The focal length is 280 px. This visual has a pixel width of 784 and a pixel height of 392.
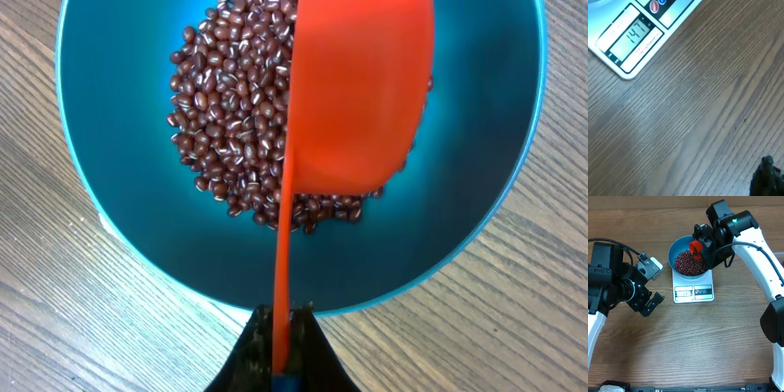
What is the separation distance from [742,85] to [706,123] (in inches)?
2.58

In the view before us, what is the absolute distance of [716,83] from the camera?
35.9 centimetres

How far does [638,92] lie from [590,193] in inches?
5.21

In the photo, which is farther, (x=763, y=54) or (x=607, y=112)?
(x=763, y=54)

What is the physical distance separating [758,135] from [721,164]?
0.058 meters

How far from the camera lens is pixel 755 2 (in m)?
0.378

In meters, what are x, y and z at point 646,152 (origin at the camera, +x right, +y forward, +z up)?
(-0.047, 0.333, -0.065)

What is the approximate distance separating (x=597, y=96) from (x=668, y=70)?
0.304ft

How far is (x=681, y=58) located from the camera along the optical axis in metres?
0.350

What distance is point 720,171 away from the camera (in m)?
0.353

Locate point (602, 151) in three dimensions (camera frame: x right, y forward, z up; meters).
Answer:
(-0.098, 0.320, -0.064)

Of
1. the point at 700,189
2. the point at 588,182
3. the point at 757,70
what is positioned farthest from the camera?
the point at 757,70

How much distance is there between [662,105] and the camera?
34.1cm

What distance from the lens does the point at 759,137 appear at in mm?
367

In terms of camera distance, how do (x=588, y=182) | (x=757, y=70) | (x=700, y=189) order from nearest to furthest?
(x=588, y=182), (x=700, y=189), (x=757, y=70)

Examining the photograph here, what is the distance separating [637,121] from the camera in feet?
1.089

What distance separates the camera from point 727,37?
366 mm

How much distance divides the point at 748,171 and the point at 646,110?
0.143 meters

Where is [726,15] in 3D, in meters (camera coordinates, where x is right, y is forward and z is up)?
(0.051, 0.368, 0.106)

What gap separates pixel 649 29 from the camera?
325 millimetres

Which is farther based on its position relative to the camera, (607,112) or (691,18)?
(691,18)

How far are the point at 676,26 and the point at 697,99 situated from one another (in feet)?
0.304

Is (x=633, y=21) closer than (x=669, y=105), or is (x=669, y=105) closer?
(x=633, y=21)
